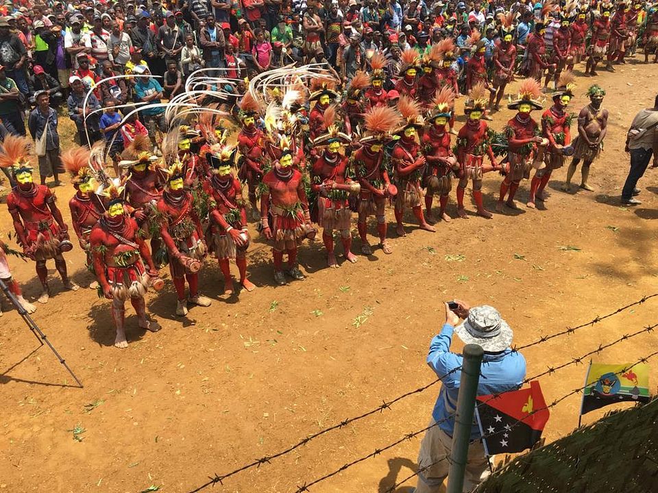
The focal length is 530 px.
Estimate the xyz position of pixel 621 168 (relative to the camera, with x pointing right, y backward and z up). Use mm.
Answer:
(7162, -13070, 1906)

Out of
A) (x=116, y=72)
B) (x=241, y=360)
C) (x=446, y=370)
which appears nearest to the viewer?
(x=446, y=370)

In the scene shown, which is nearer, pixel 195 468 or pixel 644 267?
pixel 195 468

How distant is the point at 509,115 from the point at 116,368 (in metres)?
13.7

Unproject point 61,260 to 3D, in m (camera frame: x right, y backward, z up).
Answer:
(-4.17, -8.31, -0.22)

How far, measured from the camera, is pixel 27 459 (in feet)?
17.7

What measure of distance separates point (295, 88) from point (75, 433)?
7189 mm

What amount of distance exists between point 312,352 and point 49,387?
3.21 metres

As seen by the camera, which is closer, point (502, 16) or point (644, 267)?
point (644, 267)

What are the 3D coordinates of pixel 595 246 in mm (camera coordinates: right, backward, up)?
(4781, -9555, -6)

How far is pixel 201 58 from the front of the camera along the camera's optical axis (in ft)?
46.1

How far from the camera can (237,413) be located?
5.92 metres

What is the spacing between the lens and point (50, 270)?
9.30 metres

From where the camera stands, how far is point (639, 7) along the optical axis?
2025cm

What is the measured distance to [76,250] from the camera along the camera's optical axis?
984 cm

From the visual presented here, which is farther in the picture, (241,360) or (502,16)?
(502,16)

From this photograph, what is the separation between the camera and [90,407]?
6.06 metres

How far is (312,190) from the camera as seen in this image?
852 cm

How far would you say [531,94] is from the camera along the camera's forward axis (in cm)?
981

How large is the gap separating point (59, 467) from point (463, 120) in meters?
14.5

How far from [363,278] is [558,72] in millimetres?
13262

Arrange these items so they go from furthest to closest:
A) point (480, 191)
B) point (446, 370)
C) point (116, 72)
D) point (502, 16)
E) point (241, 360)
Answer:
point (502, 16) > point (116, 72) > point (480, 191) > point (241, 360) > point (446, 370)

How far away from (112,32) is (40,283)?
8182mm
